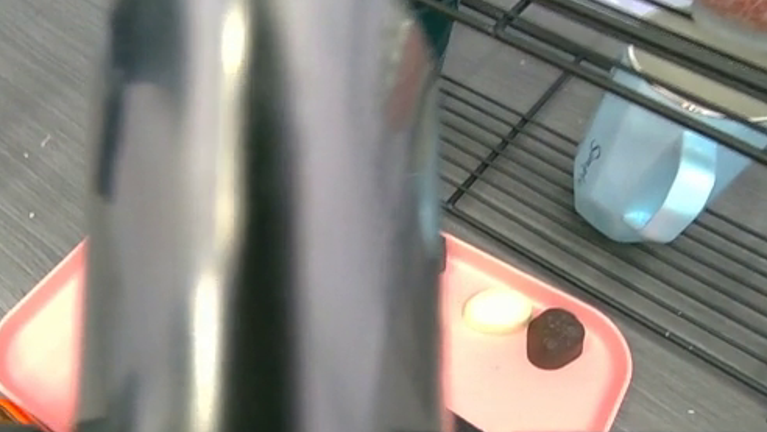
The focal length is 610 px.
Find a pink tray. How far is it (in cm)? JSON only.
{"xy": [507, 398], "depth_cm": 32.4}
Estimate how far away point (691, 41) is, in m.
0.267
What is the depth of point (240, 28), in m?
0.066
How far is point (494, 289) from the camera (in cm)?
35.1
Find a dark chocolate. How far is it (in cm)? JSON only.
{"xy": [555, 336], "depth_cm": 32.6}
